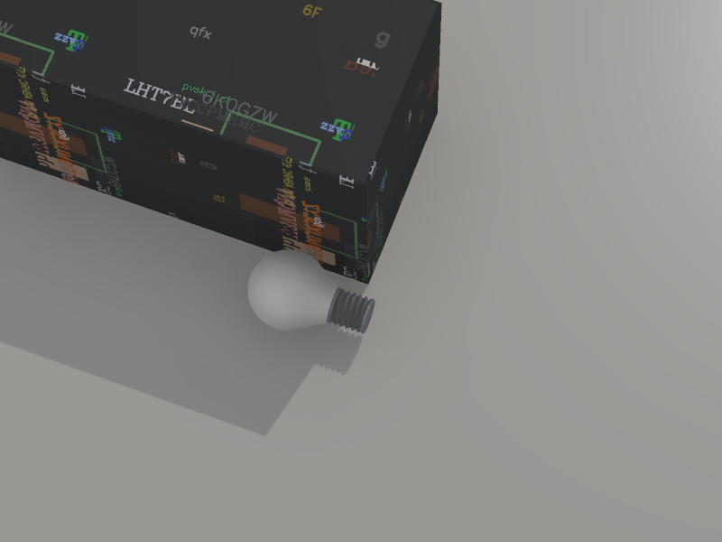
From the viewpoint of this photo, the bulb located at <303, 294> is 760 mm away.
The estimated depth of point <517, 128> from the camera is 806 mm.
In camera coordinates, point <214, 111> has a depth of 724 mm.
